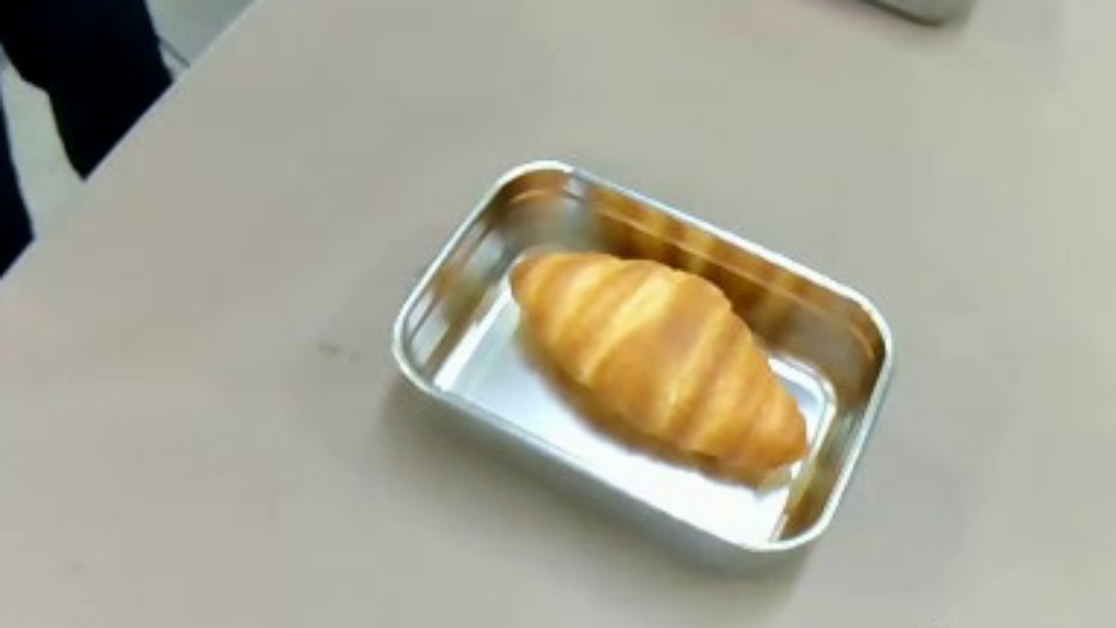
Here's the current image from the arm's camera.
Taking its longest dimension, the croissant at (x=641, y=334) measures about 14 cm.
